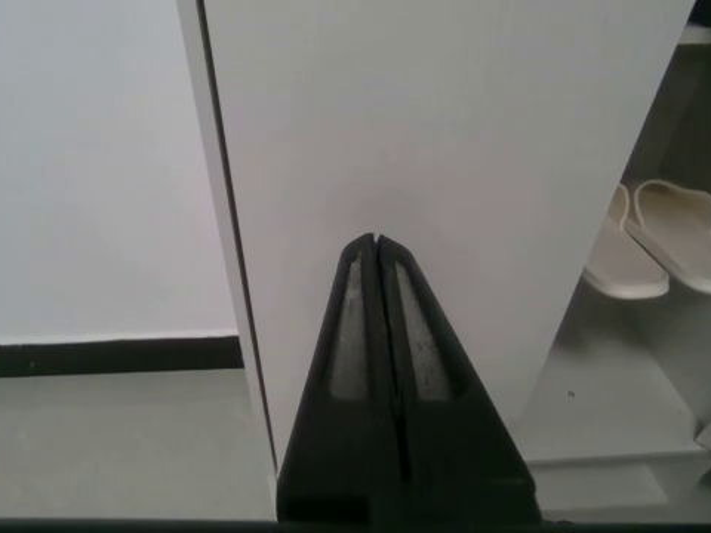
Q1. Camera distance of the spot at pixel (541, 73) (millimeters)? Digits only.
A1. 230

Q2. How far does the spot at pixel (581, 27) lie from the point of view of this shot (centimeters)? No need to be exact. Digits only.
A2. 22

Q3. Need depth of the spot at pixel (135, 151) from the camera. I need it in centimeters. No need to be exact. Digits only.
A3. 50

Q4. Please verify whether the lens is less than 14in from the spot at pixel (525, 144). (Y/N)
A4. Y

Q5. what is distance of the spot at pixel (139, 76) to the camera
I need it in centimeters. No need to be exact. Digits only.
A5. 45

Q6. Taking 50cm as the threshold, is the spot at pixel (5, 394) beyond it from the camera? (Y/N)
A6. Y

